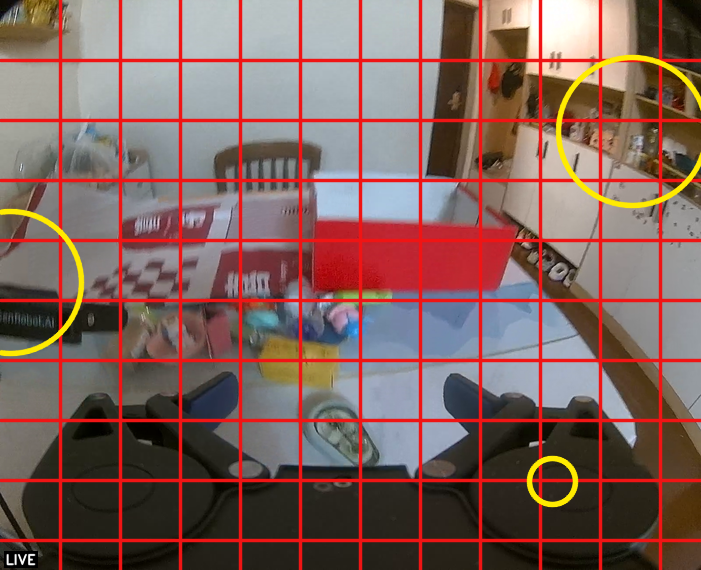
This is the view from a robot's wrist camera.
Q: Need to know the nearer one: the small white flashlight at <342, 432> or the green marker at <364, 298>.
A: The small white flashlight.
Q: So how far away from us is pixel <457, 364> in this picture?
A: Roughly 34.7 centimetres.
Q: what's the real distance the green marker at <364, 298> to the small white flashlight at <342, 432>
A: Roughly 17.9 centimetres.
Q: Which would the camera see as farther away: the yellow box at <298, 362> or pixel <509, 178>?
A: Pixel <509, 178>.
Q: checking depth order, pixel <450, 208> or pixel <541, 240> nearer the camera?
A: Pixel <450, 208>.
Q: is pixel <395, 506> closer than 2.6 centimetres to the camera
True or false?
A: False.
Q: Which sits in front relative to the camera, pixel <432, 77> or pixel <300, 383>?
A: Pixel <300, 383>.
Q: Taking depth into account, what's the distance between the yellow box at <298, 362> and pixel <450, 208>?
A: Roughly 45.7 centimetres.
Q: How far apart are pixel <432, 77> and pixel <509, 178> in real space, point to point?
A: Roughly 160.1 centimetres.
